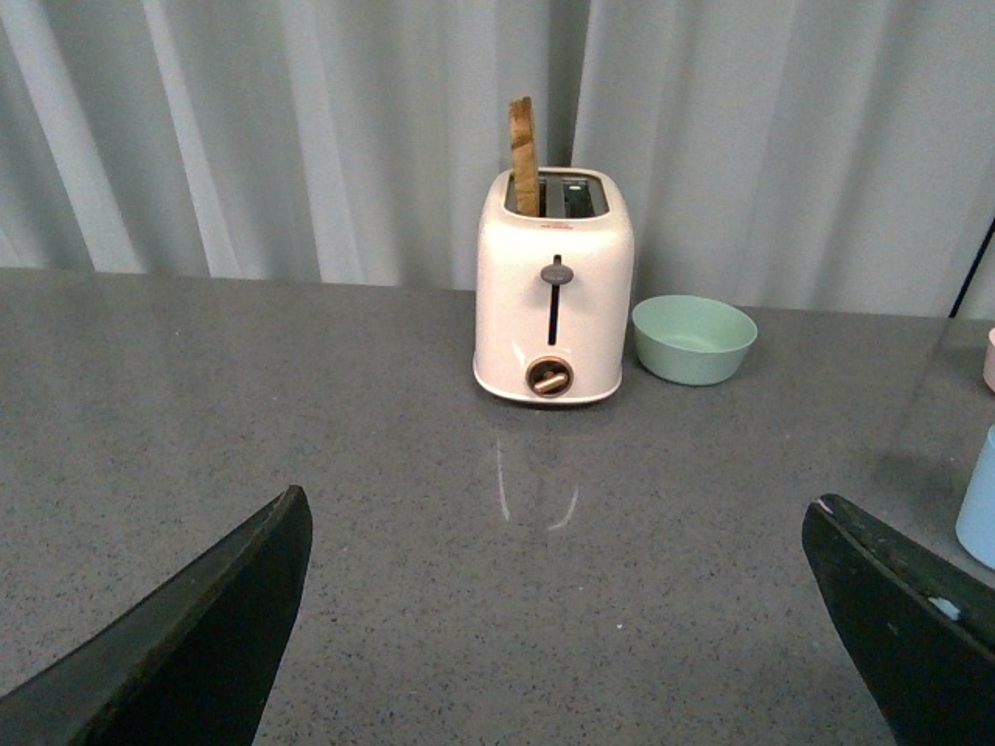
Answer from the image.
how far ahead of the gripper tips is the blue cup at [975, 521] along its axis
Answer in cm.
23.3 cm
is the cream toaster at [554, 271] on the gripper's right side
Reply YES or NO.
YES
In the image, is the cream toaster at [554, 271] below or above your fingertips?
Above
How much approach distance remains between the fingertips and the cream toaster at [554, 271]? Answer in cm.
36.3 cm
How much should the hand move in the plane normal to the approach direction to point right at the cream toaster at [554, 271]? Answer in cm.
Right: 3.4 cm / down: 9.0 cm
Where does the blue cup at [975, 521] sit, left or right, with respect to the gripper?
Right
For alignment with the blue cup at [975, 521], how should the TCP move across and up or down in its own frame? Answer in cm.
Right: 31.4 cm / down: 21.9 cm
